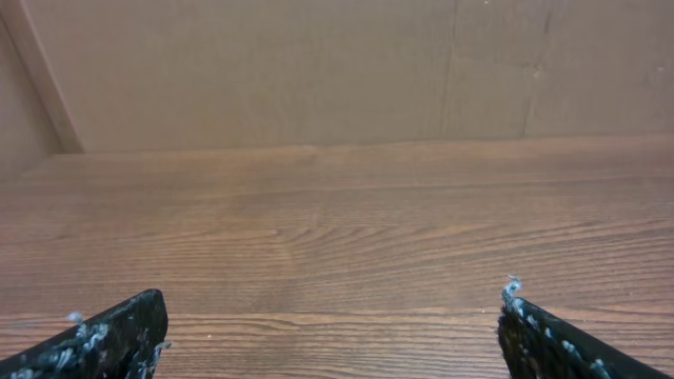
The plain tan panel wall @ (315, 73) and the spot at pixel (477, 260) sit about 38.9 cm from each other.
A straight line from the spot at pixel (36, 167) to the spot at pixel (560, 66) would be 91.7 cm long.
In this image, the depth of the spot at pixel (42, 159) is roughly 62.8 cm.
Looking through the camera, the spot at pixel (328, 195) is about 47.1 cm away.
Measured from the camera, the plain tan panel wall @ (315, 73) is 56.8 cm away.
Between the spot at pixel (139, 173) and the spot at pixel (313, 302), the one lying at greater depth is the spot at pixel (139, 173).
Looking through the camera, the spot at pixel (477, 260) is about 34.7 cm away.
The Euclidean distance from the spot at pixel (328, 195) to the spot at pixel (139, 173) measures 32.8 cm.
